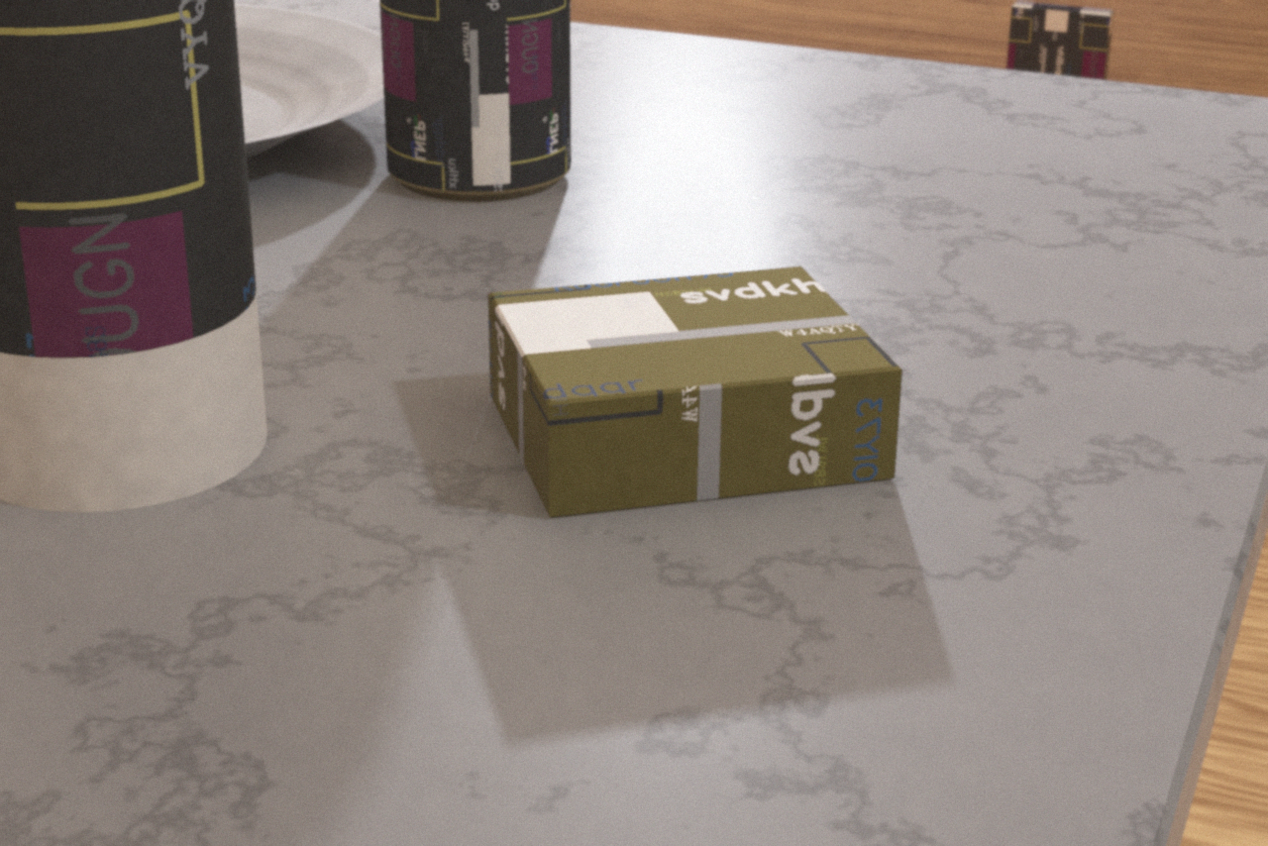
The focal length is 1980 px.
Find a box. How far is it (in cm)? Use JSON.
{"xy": [689, 389], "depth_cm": 46.8}
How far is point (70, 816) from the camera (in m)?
0.364
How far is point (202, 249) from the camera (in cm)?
46.3
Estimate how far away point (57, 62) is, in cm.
42.8
